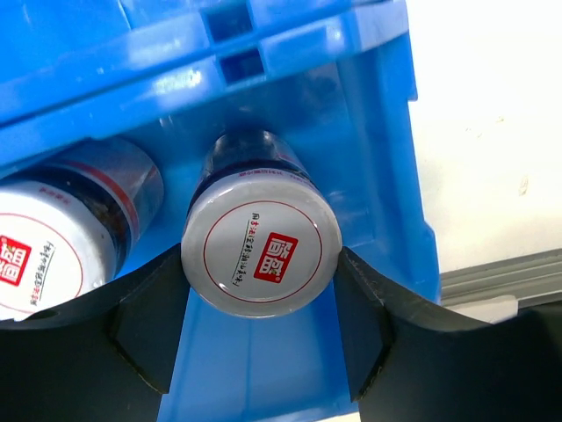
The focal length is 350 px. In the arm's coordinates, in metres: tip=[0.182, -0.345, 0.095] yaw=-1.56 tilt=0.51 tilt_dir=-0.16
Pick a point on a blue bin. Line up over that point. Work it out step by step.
Blue bin: pixel (386, 132)
Spot straight below the gripper: (262, 253)
Error right in the image ≈ 0.059 m
Error up in the image ≈ 0.047 m
Image right, in the arm's axes = (cos(yaw), sin(yaw)) = (cos(-1.56), sin(-1.56)) = (0.011, -1.000)
Image up, in the arm's axes = (-sin(yaw), cos(yaw)) = (1.000, 0.011)
Move = error right · image right + error up · image up = 0.059 · (0.011, -1.000) + 0.047 · (1.000, 0.011) = (0.048, -0.058) m
Target = tip + move = (0.182, -0.345) + (0.048, -0.058) = (0.230, -0.403) m
Length of the move = √(0.048² + (-0.058)²) = 0.075 m
Lined up before the move (within 0.02 m)? 0.075 ≥ 0.02, so no
